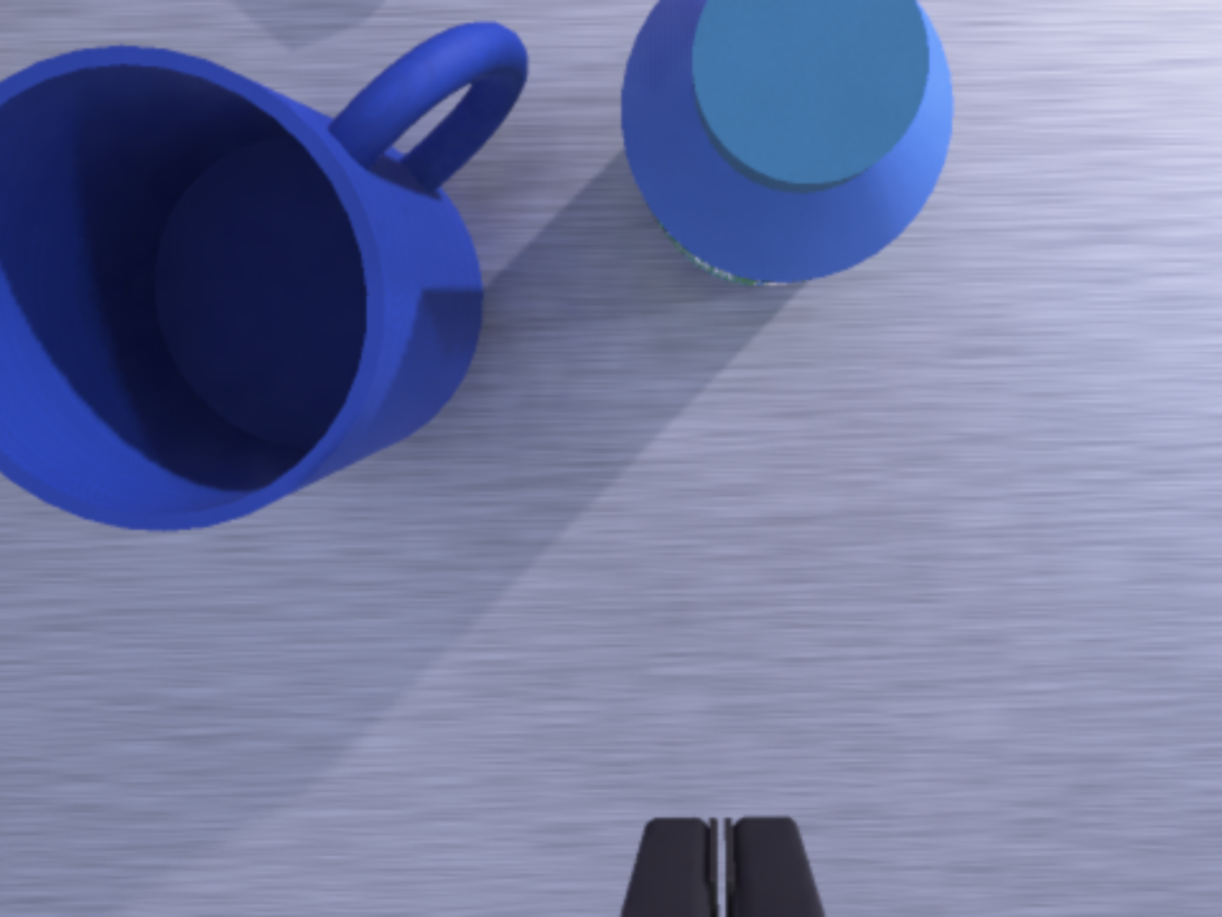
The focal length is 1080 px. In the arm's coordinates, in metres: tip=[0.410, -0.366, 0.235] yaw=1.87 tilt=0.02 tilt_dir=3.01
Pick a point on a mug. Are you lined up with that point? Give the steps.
Mug: pixel (199, 273)
Spot straight below the gripper: (712, 577)
Offset right in the picture ≈ -0.122 m
Offset up in the picture ≈ 0.079 m
Picture right, in the arm's axes = (cos(yaw), sin(yaw)) = (cos(1.87), sin(1.87)) = (-0.295, 0.956)
Picture up, in the arm's axes = (-sin(yaw), cos(yaw)) = (-0.956, -0.295)
Move = offset right * picture right + offset up * picture up = -0.122 * (-0.295, 0.956) + 0.079 * (-0.956, -0.295) = (-0.040, -0.140) m
Target = tip + move = (0.410, -0.366) + (-0.040, -0.140) = (0.370, -0.506) m
Distance to move = sqrt((-0.040)^2 + (-0.140)^2) = 0.146 m
Lined up (within 0.02 m)? 0.146 >= 0.02, so no
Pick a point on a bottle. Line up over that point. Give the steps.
Bottle: pixel (785, 128)
Spot straight below the gripper: (712, 577)
Offset right in the picture ≈ 0.010 m
Offset up in the picture ≈ 0.093 m
Picture right, in the arm's axes = (cos(yaw), sin(yaw)) = (cos(1.87), sin(1.87)) = (-0.295, 0.956)
Picture up, in the arm's axes = (-sin(yaw), cos(yaw)) = (-0.956, -0.295)
Move = offset right * picture right + offset up * picture up = 0.010 * (-0.295, 0.956) + 0.093 * (-0.956, -0.295) = (-0.092, -0.018) m
Target = tip + move = (0.410, -0.366) + (-0.092, -0.018) = (0.318, -0.384) m
Distance to move = sqrt((-0.092)^2 + (-0.018)^2) = 0.094 m
Lined up before moving (within 0.02 m)? 0.094 >= 0.02, so no
